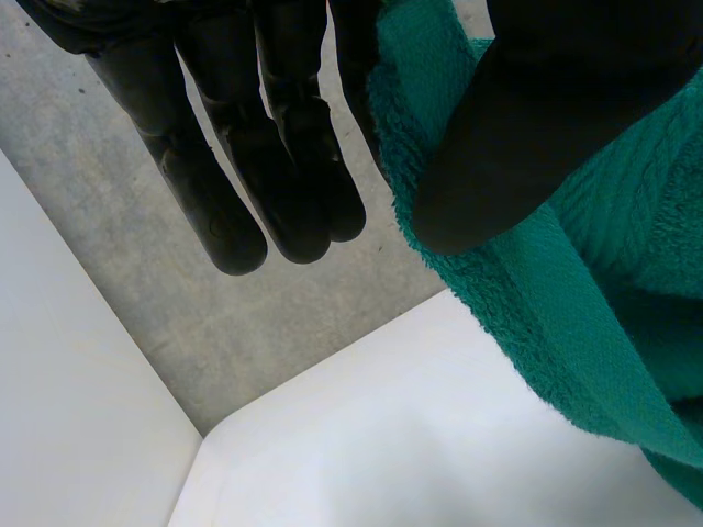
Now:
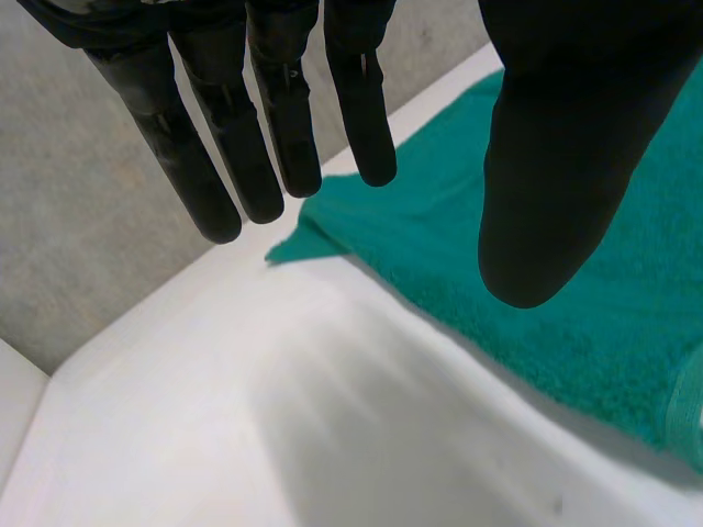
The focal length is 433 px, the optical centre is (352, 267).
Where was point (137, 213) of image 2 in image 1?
[304, 291]
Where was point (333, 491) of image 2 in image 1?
out of view
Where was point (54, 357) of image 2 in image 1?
[209, 418]
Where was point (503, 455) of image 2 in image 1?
out of view
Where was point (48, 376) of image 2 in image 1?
[202, 437]
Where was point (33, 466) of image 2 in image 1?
out of view
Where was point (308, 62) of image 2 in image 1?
hidden
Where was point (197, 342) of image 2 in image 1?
[350, 462]
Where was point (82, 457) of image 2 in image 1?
out of view
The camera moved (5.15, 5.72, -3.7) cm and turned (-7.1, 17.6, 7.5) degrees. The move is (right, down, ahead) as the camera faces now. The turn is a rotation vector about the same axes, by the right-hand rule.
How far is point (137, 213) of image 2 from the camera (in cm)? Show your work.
Same point in image 1: (304, 291)
Lens distortion: small
With the camera's turn undone = (304, 291) rotated by (7.1, -17.6, -7.5) degrees = (160, 253)
Parallax in y = 253 - 213 = 40 px
Pixels from centre = 253 - 267 = -14 px
Depth = (focal length × move down - pixels from centre × move ahead) / parallax = (433 × 5.72 - (-14) × (-3.7)) / 40 = (2476.76 - 51.8) / 40 = 2424.96 / 40 = 60.6 cm
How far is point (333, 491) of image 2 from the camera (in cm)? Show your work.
Same point in image 1: out of view, so can't triangulate
Estimated depth ≈ 21.2 cm
